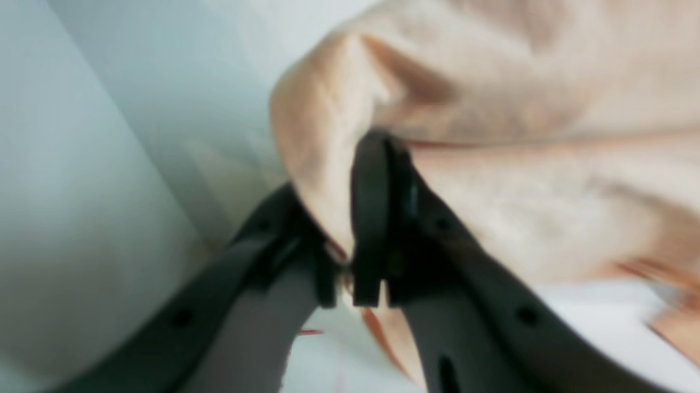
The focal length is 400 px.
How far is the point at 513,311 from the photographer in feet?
0.211

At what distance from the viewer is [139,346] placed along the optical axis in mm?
58

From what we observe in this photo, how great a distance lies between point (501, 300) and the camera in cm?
6.6

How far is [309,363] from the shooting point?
53.6 cm

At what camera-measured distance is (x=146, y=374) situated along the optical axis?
53 millimetres
